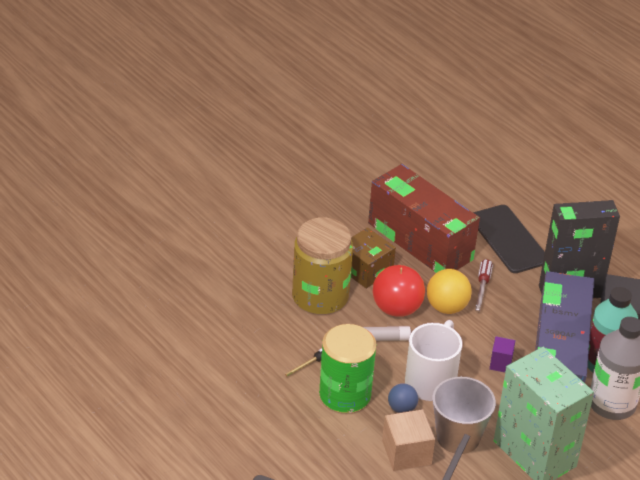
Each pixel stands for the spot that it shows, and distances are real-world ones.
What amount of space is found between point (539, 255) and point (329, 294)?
36.1 cm

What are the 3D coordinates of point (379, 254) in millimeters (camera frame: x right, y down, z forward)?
(90, 22, 2486)

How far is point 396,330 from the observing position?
94.94 inches

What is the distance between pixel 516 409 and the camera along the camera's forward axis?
86.88 inches

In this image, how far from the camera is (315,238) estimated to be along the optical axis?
7.853 ft

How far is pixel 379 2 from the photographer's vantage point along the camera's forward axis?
308.0 cm

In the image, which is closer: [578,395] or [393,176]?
[578,395]

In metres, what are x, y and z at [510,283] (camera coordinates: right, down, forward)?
(0.292, 0.067, 2.527)

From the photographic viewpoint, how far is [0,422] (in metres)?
2.27

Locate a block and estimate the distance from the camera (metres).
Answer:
[502,354], 2.362 metres

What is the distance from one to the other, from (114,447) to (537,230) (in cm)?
78.8

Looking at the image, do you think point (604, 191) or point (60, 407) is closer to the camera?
point (60, 407)

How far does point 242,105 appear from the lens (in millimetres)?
2827

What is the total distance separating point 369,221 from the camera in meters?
2.61

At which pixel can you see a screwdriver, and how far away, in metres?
(483, 281), 2.509 metres

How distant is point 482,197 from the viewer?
2.68m

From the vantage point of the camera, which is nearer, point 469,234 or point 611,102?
point 469,234

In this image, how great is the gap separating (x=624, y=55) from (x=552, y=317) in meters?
0.79

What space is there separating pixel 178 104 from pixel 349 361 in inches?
29.83
